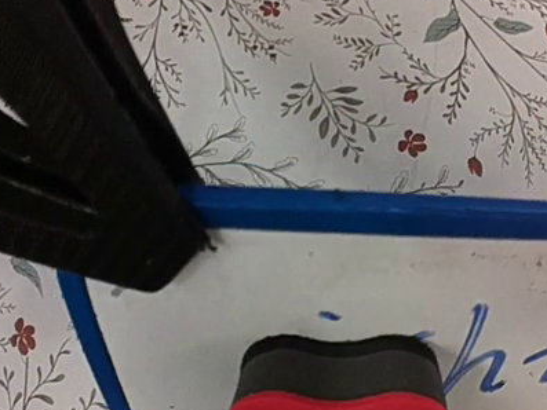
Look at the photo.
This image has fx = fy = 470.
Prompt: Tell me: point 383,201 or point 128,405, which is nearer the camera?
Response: Point 383,201.

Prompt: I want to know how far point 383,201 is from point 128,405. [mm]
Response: ~77 millimeters.

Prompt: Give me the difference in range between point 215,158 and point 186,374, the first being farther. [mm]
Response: ~167 millimeters.

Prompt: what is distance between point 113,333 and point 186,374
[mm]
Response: ~18 millimeters.

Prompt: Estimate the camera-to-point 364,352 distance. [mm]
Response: ~79 millimeters.

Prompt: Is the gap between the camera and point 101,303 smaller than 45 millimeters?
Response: No.

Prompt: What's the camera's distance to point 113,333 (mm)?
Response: ~89 millimeters.

